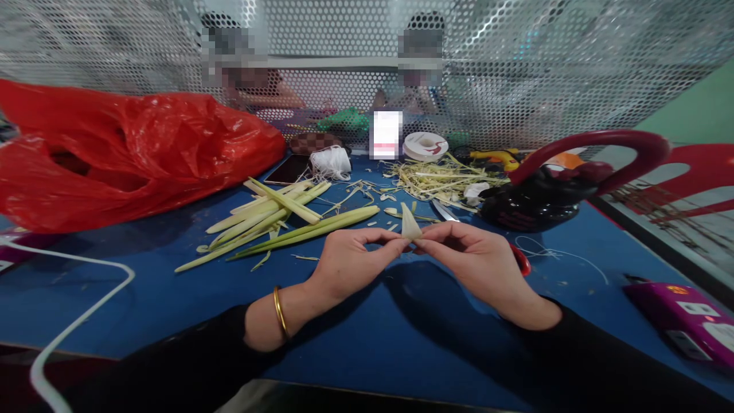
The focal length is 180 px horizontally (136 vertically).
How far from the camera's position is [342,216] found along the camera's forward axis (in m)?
0.316

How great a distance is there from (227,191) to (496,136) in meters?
0.680

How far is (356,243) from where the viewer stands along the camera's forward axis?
0.591 feet

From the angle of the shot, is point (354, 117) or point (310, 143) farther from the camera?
point (354, 117)

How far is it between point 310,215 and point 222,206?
21.1 centimetres

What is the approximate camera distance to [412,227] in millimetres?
208

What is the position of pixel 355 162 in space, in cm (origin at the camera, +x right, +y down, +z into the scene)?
(-2.2, -16.3, 49.5)

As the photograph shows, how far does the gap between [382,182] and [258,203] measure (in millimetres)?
270

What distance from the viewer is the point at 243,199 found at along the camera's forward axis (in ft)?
1.265

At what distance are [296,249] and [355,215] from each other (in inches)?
4.75

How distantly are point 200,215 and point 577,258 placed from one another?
26.05 inches

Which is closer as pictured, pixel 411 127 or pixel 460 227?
pixel 460 227

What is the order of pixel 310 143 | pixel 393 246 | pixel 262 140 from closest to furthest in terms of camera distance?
pixel 393 246 < pixel 262 140 < pixel 310 143

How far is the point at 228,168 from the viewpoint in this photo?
13.43 inches

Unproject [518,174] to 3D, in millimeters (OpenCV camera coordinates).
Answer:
(226, -62, 258)

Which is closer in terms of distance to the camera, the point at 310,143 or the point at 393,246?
the point at 393,246

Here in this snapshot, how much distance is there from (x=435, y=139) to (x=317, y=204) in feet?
1.251

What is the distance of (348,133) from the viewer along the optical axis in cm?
54.5

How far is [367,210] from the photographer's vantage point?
327mm

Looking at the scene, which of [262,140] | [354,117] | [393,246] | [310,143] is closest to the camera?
[393,246]

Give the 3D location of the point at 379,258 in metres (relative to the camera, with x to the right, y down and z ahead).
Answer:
(0.016, 0.070, 0.177)

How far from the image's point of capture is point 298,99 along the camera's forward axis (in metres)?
0.905

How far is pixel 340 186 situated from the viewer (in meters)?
0.416
